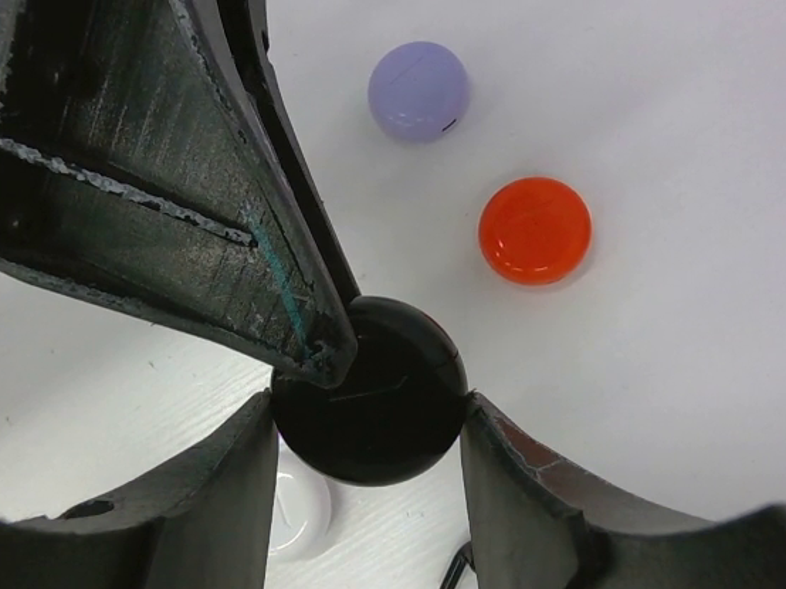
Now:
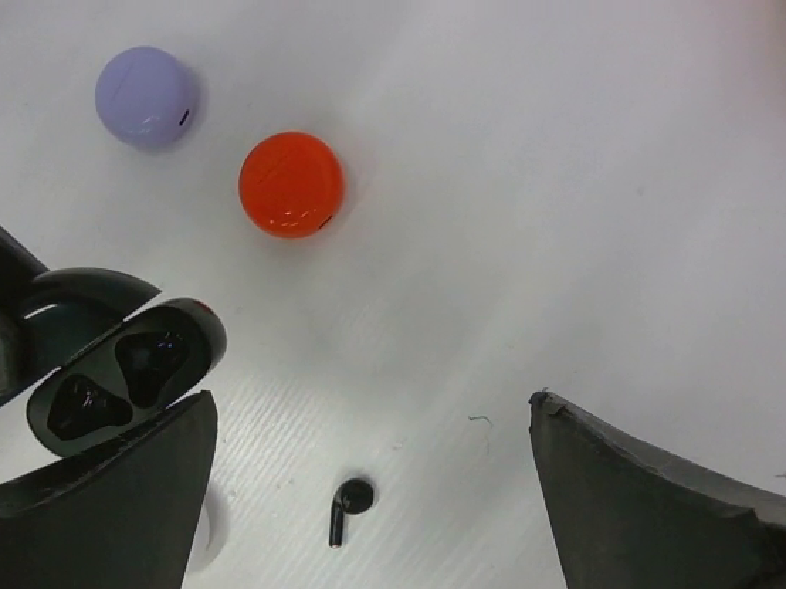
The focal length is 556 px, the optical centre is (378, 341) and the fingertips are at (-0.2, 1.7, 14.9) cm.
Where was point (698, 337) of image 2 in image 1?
out of view
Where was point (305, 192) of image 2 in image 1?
[550, 246]
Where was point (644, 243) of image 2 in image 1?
out of view
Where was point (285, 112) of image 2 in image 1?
[547, 156]
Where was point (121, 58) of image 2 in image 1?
[413, 48]
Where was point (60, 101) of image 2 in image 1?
[329, 63]
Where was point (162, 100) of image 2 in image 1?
[436, 102]
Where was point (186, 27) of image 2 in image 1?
[478, 38]
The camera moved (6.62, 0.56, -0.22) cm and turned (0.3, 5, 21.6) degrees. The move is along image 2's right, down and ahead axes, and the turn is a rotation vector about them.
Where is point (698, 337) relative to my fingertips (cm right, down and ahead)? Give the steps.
Same point in image 1: out of view, so can't triangulate
Estimated depth ≈ 23.4 cm
Right of the camera = (x - centre x) × depth / focal length = (698 - 378) × 23.4 / 556 = 13.5 cm
Down from the camera = (y - centre y) × depth / focal length = (337 - 341) × 23.4 / 556 = -0.2 cm
Offset = (right, down, depth) - fingertips = (13.5, -0.2, 23.4) - (-0.2, 1.7, 14.9) = (13.7, -1.9, 8.5) cm
Between the fingers? no
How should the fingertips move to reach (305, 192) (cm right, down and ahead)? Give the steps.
Same point in image 1: (550, 246)
Lens distortion: small
With the camera's turn undone = (550, 246) rotated by (-0.3, -5, -21.6) degrees = (454, 204)
Parallax in x = 454 - 305 = 149 px
Pixels from centre = 454 - 378 = 76 px
Depth = (focal length × move right - pixels from centre × move ahead) / parallax = (556 × 6.62 - 76 × (-0.22)) / 149 = (3680.72 - (-16.72)) / 149 = 3697.44 / 149 = 24.8 cm
Right of the camera = (x - centre x) × depth / focal length = (305 - 378) × 24.8 / 556 = -3.3 cm
Down from the camera = (y - centre y) × depth / focal length = (192 - 341) × 24.8 / 556 = -6.6 cm
Offset = (right, down, depth) - fingertips = (-3.3, -6.6, 24.8) - (-0.2, 1.7, 14.9) = (-3.1, -8.3, 9.9) cm
Between the fingers? no
